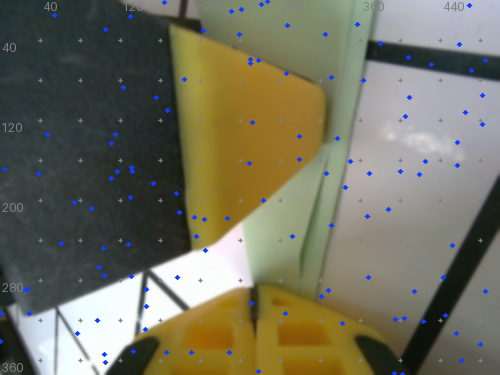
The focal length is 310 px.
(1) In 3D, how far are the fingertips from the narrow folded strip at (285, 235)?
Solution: 2.4 centimetres, roughly.
